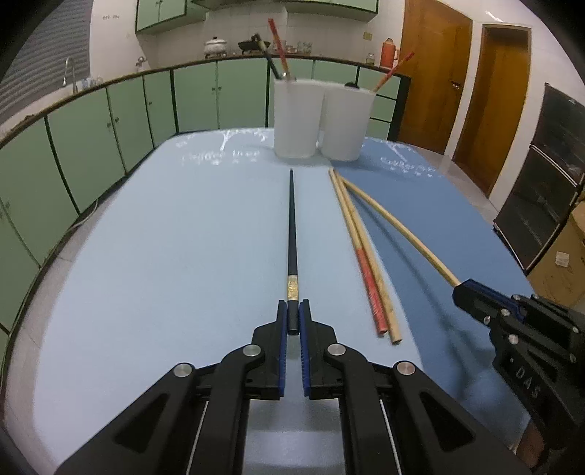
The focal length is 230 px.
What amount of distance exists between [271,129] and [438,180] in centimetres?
34.1

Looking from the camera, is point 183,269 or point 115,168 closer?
point 183,269

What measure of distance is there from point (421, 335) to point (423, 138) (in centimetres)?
283.1

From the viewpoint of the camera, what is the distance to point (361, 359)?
0.07m

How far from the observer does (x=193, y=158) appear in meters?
0.32

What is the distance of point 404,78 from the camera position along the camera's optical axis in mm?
1289

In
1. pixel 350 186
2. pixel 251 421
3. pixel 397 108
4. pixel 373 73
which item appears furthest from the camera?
pixel 397 108

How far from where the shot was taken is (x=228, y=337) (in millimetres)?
135

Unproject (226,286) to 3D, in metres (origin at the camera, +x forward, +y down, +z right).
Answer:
(0.162, 0.029, -0.049)

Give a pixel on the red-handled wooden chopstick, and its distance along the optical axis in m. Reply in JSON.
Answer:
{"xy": [359, 253], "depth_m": 0.190}

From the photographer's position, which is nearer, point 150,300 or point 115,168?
point 150,300

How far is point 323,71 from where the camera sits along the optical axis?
54.27 inches

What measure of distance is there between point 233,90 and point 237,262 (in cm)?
200.2

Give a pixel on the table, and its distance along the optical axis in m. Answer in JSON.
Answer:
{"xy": [165, 234], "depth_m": 0.196}

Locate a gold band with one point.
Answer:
(293, 288)

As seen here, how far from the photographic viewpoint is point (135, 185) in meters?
0.26

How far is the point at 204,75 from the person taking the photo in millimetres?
1423

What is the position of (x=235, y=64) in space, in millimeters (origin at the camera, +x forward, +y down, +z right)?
(1365, -1542, -479)

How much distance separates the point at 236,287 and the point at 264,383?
0.10 m

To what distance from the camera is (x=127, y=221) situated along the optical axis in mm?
206

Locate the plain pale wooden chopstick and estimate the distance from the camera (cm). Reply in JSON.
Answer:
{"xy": [399, 228], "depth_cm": 20.1}
